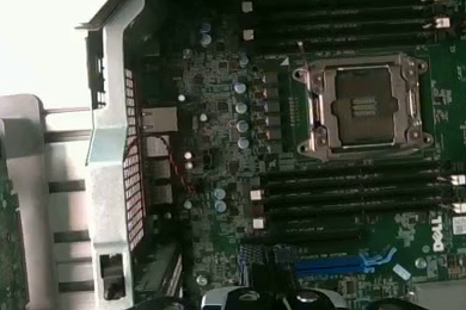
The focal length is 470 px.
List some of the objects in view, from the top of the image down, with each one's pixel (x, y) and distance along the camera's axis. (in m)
1. black RAM slot: [287, 30]; 0.355 m
2. black RAM slot: [320, 44]; 0.356 m
3. silver CPU socket: [360, 106]; 0.353 m
4. black RAM slot: [399, 167]; 0.352 m
5. black RAM slot: [304, 185]; 0.352 m
6. black RAM slot: [322, 199]; 0.352 m
7. black RAM slot: [424, 203]; 0.351 m
8. black RAM slot: [347, 234]; 0.351 m

